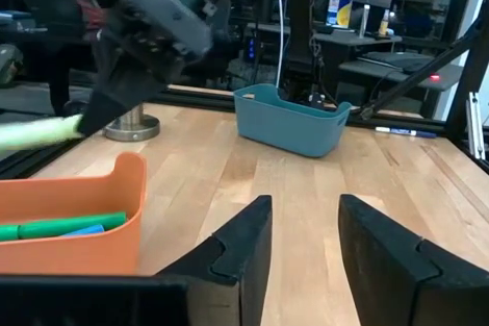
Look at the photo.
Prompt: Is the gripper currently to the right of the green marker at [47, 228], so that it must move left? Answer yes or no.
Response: Yes.

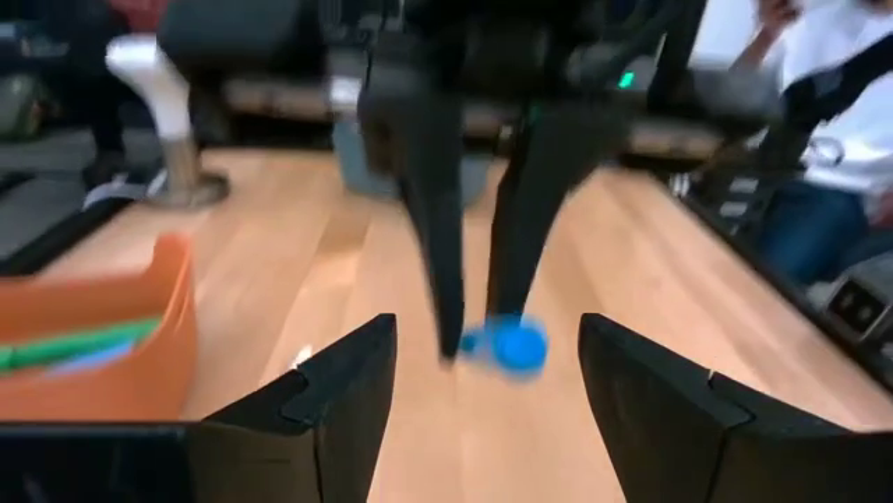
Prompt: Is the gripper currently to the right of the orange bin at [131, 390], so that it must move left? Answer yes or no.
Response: Yes.

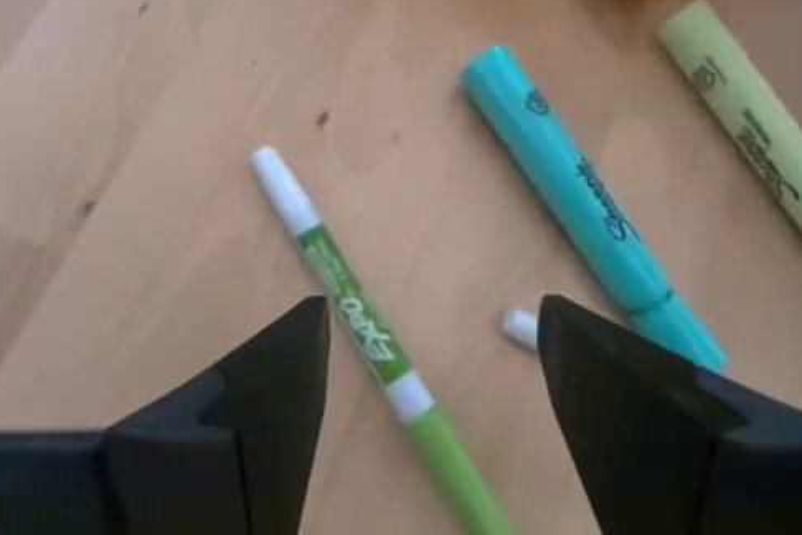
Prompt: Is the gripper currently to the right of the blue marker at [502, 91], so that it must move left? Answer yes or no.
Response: No.

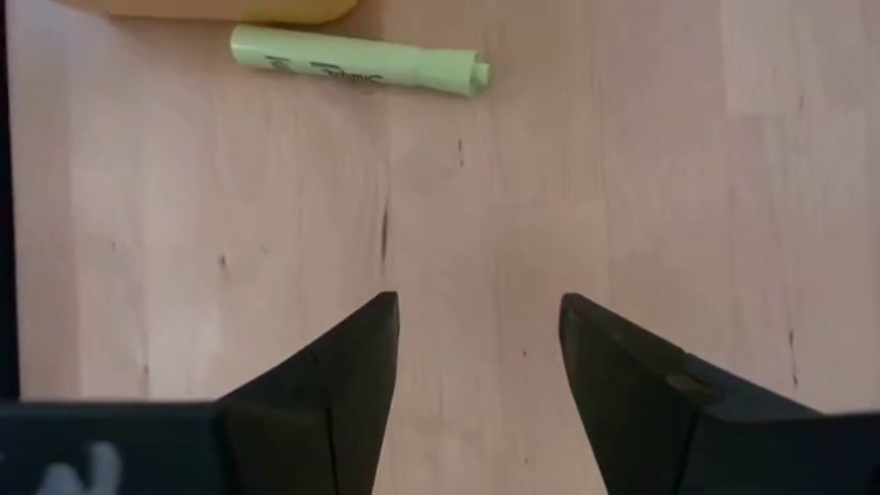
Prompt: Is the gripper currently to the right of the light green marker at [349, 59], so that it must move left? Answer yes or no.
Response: Yes.

